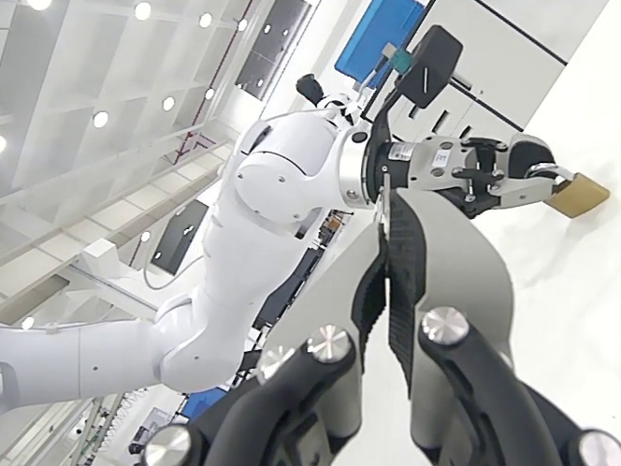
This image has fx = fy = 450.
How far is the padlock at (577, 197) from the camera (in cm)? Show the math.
True size ≈ 3.7 cm
Opposite edges: (560, 212), (595, 182)
Size in pixels = sqrt((595 - 560)^2 + (212 - 182)^2) = 46 px
Depth = focal length * true size / size in pixels = 450 * 3.7 / 46 = 36.2 cm
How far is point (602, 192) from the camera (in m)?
0.357
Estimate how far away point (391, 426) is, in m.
0.547
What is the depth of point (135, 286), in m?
4.976
